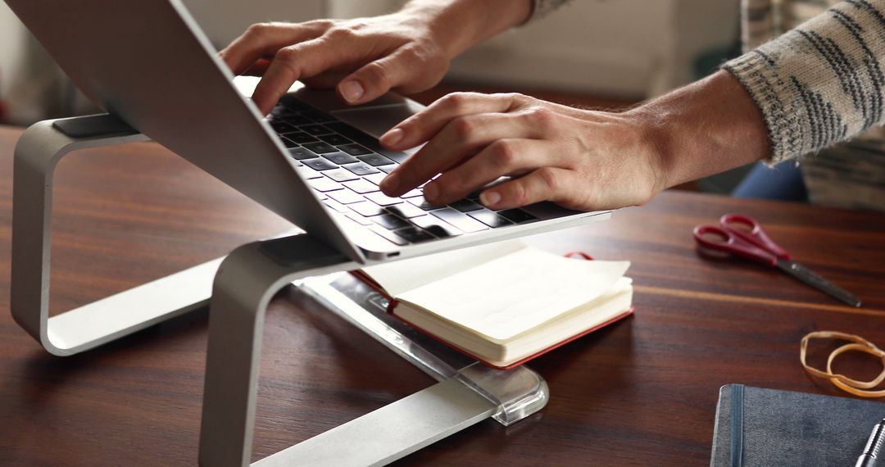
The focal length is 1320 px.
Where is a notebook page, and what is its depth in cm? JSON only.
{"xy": [517, 292], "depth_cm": 72.7}
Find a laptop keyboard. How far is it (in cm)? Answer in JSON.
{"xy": [361, 179], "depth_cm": 66.6}
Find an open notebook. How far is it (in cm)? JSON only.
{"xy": [502, 299], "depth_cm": 71.8}
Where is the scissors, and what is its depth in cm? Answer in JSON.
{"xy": [760, 251], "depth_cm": 82.9}
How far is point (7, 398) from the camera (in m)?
0.654
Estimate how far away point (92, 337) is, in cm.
69.2
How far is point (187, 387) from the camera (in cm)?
66.9
